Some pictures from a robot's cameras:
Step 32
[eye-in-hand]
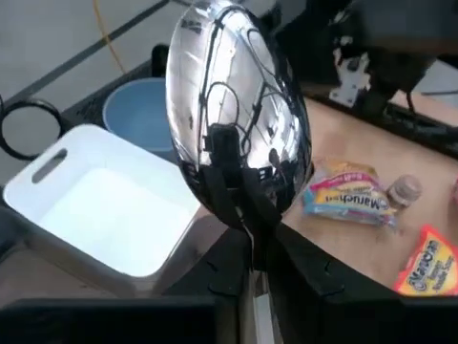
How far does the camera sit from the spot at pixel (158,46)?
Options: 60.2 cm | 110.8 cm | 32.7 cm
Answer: 60.2 cm
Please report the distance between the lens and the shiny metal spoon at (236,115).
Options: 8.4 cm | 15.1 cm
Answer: 8.4 cm
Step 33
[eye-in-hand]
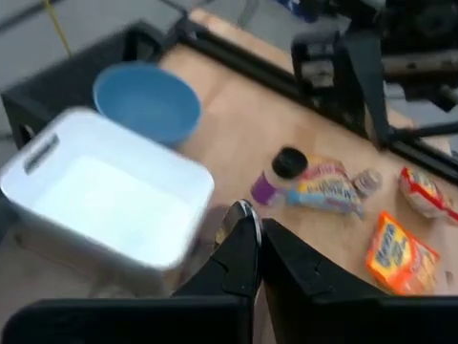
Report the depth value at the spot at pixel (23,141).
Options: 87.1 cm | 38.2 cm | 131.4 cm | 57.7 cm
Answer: 87.1 cm
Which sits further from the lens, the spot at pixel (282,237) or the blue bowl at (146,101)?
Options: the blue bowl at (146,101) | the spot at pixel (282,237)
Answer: the blue bowl at (146,101)
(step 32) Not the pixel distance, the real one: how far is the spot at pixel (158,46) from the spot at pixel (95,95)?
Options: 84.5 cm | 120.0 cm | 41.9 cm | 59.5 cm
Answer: 41.9 cm
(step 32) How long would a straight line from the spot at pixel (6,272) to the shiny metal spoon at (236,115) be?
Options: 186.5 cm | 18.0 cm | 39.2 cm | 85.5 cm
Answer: 39.2 cm
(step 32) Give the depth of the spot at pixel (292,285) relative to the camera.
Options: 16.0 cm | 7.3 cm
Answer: 7.3 cm
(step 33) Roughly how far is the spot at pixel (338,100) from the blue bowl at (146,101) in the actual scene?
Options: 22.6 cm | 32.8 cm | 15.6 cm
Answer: 32.8 cm
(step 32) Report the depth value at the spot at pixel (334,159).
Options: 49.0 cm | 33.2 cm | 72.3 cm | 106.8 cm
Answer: 49.0 cm
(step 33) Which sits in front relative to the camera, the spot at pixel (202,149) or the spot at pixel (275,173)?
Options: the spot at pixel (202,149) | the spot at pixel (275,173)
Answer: the spot at pixel (275,173)
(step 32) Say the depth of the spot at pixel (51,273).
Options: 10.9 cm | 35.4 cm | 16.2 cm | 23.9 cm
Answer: 35.4 cm
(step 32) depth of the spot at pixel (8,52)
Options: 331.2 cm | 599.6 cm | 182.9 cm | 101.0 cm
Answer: 182.9 cm
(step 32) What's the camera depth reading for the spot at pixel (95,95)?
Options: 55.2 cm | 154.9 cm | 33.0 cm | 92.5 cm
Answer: 92.5 cm
